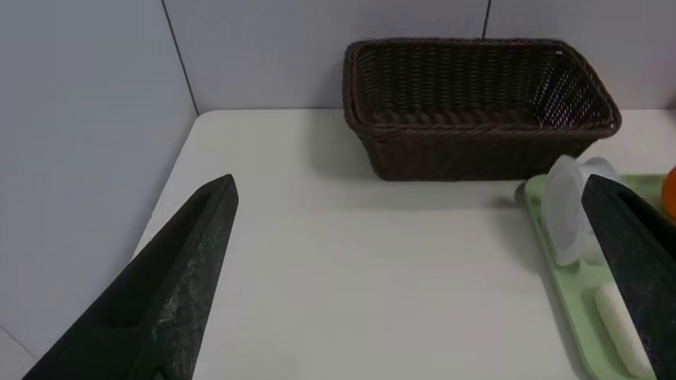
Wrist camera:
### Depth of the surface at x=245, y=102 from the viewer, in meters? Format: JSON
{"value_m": 0.673}

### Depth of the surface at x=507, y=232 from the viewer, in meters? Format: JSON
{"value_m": 0.474}

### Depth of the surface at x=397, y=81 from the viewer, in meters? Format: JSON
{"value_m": 0.610}

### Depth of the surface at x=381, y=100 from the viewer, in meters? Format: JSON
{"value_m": 0.624}

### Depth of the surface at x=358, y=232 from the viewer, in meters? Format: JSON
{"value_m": 0.488}

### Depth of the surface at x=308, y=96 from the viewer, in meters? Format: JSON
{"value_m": 0.660}

